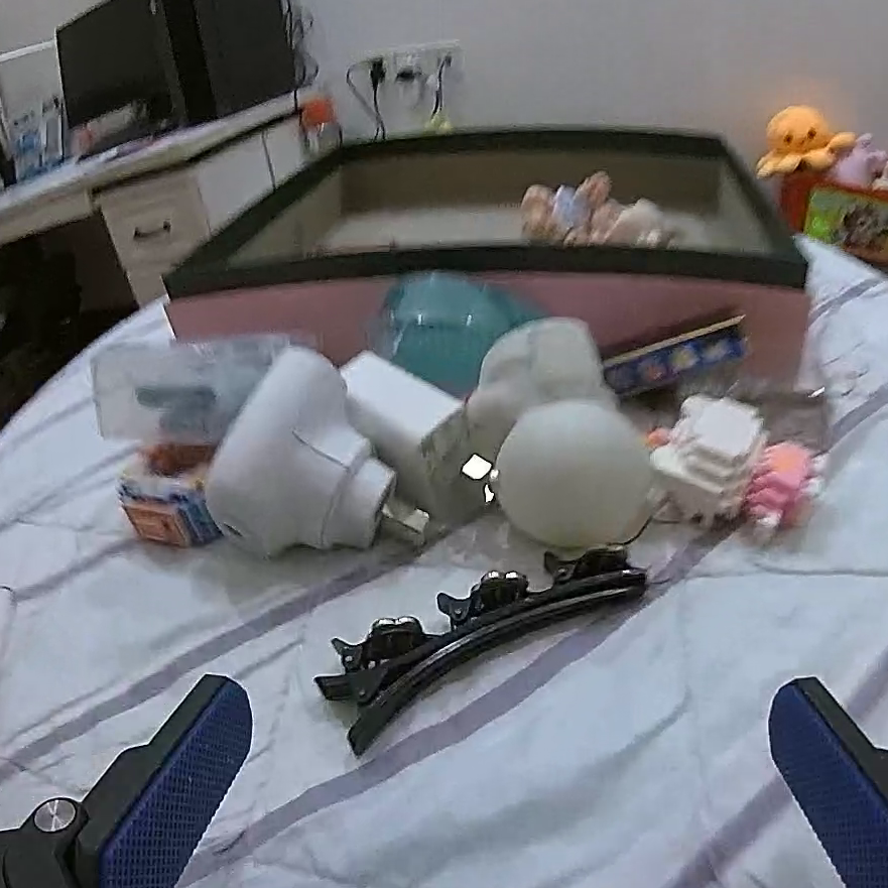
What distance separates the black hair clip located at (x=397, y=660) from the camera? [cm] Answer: About 15.4 cm.
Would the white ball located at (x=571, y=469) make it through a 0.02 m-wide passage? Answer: No
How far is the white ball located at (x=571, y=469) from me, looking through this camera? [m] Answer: Close to 0.171 m.
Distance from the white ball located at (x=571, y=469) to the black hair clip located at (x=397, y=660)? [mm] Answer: 69 mm
